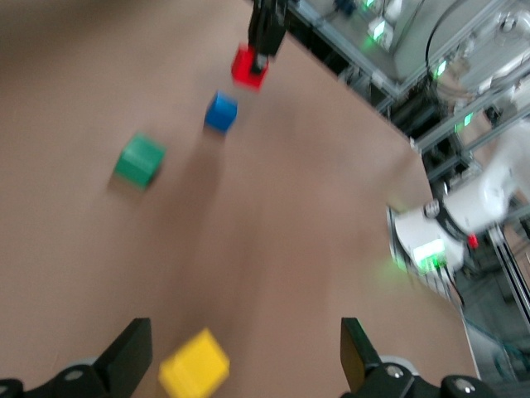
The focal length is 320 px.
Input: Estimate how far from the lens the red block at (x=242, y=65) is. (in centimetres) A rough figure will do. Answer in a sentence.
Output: The z-distance from the camera to the red block at (x=242, y=65) is 55 cm.
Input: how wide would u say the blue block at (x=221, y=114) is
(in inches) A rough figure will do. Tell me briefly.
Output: Edge to edge, the blue block at (x=221, y=114) spans 2 in.
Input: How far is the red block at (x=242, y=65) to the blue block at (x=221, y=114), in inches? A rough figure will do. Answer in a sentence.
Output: The blue block at (x=221, y=114) lies at a distance from the red block at (x=242, y=65) of about 4 in.
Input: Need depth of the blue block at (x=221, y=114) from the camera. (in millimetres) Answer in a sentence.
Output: In camera coordinates, the blue block at (x=221, y=114) has a depth of 620 mm.
